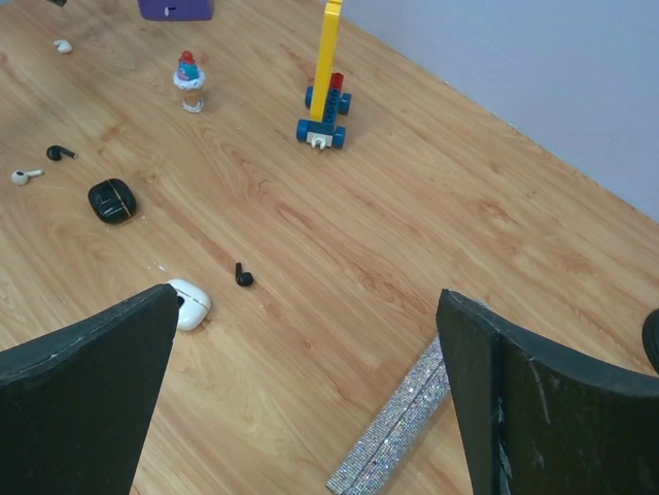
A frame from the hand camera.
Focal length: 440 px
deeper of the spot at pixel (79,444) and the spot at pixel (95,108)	spot at pixel (95,108)
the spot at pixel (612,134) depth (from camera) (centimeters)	55
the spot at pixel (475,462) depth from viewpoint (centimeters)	11
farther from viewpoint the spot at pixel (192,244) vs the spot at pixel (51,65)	spot at pixel (51,65)
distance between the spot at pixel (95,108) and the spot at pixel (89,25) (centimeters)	18
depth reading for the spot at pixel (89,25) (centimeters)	65
